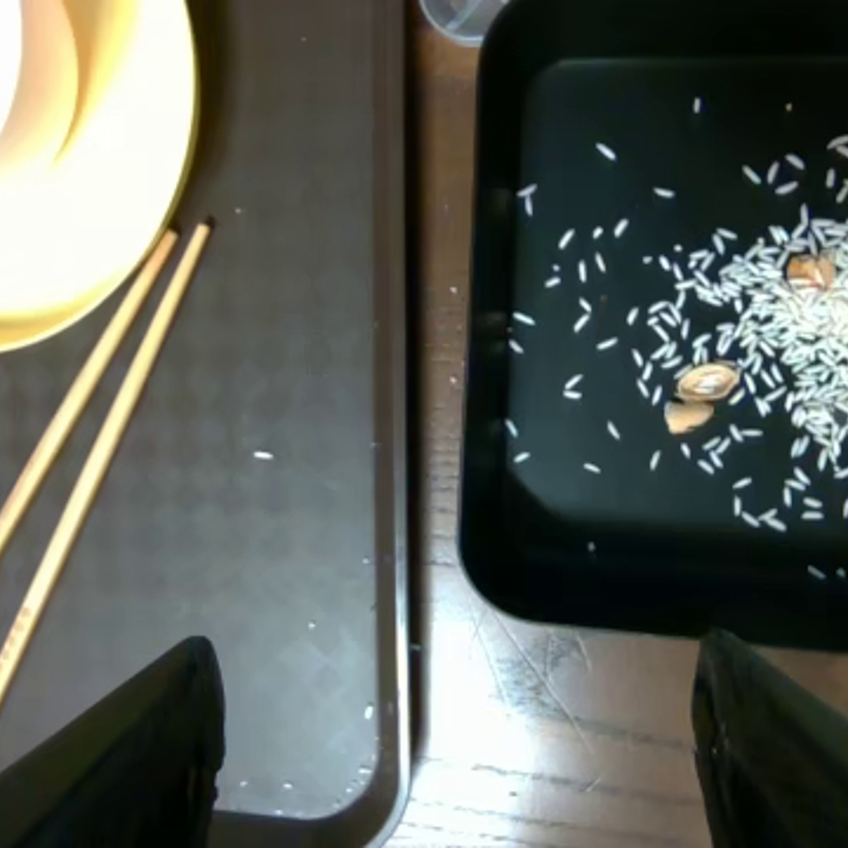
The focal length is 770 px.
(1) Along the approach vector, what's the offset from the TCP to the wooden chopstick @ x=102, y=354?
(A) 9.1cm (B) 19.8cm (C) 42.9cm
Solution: B
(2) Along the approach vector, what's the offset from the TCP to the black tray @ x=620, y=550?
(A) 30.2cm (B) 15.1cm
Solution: B
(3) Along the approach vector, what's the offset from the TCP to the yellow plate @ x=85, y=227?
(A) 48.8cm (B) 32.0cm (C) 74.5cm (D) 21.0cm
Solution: D
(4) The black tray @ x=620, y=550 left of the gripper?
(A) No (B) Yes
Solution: A
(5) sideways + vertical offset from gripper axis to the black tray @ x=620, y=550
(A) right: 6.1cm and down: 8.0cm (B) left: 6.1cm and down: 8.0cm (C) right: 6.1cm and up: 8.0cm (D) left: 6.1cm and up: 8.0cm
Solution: A
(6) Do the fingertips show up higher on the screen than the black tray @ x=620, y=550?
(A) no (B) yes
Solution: A
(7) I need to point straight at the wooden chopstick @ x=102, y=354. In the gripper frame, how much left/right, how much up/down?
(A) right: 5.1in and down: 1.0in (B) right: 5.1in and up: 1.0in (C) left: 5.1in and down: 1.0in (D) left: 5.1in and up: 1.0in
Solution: C
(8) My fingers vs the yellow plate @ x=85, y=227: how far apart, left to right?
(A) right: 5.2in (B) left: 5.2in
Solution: B
